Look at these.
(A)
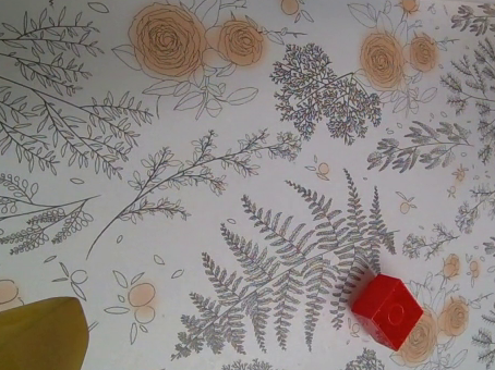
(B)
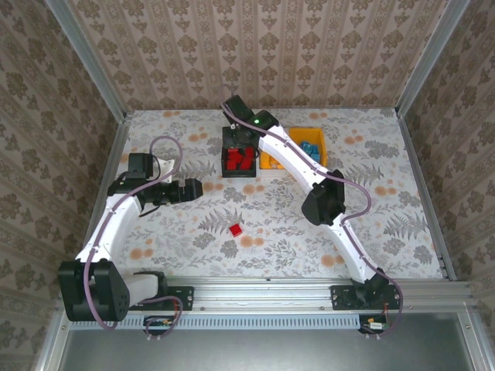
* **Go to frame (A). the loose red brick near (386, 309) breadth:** 3.9 cm
